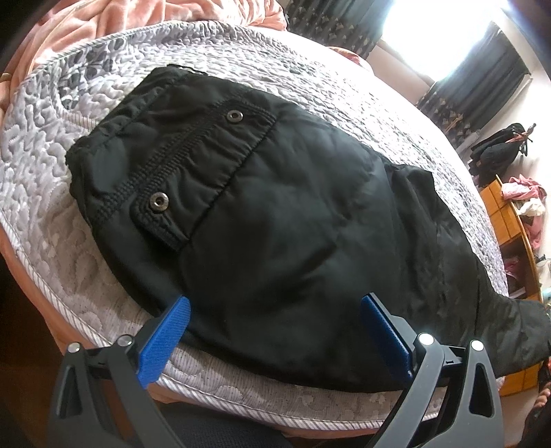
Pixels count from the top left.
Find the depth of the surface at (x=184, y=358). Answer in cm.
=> Maybe 10cm.
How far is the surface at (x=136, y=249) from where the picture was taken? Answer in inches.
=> Around 4in.
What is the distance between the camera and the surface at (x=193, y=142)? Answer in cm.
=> 13cm from the camera.
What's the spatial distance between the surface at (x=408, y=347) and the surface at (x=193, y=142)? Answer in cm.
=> ~16cm
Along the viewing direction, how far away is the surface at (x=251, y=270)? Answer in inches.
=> 5in or so.
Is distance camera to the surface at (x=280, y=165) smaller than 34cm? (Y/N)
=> Y
